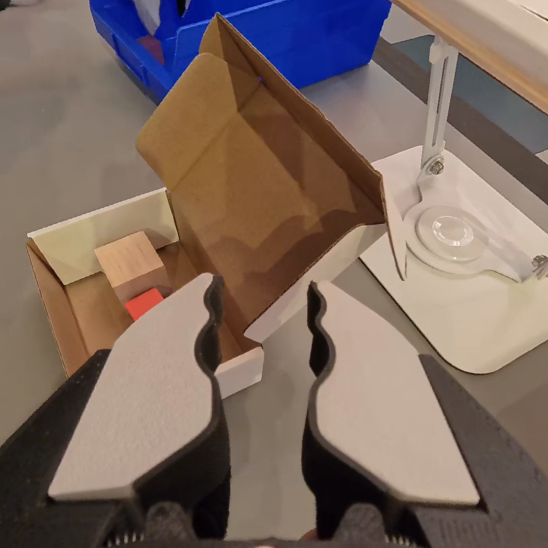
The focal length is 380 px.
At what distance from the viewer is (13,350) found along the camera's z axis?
0.883 ft

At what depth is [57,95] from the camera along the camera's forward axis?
0.46 m

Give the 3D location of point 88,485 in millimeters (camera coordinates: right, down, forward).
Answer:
(-31, 35, 59)

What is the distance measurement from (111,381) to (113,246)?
222mm

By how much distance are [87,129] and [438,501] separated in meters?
0.47

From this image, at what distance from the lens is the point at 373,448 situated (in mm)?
67

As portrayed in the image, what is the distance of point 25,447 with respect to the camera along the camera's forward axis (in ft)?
0.21

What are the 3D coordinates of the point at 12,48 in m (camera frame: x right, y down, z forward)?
(-0.344, -0.289, 0.519)

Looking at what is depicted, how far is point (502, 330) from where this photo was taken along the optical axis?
11.70 inches

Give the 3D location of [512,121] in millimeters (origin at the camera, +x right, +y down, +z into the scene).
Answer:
(273, -171, 468)

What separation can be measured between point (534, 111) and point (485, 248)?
257 millimetres

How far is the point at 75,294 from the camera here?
0.30 meters

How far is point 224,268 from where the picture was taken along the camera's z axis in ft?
0.83

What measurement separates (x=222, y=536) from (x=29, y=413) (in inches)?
6.00

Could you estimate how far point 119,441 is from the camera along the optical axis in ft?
0.22

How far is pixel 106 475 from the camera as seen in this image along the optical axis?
0.06 meters
